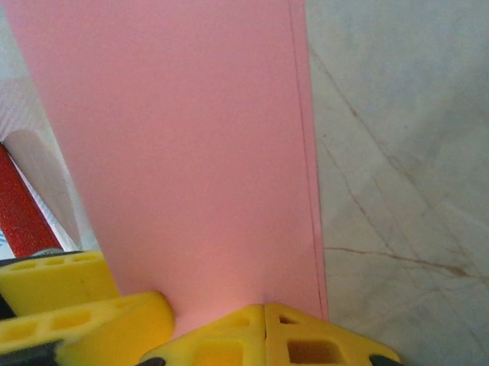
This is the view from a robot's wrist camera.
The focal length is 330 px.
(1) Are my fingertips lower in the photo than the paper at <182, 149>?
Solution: Yes.
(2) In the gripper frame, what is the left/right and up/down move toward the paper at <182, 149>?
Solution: The sideways and vertical offset from the gripper's axis to the paper at <182, 149> is 22 millimetres to the left and 47 millimetres up.
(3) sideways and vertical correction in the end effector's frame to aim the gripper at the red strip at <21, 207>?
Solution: Go 256 millimetres to the left and 85 millimetres down.
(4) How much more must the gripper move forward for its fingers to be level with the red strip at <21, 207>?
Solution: That'd be 233 millimetres.
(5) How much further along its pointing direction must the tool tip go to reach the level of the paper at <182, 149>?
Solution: About 12 millimetres.
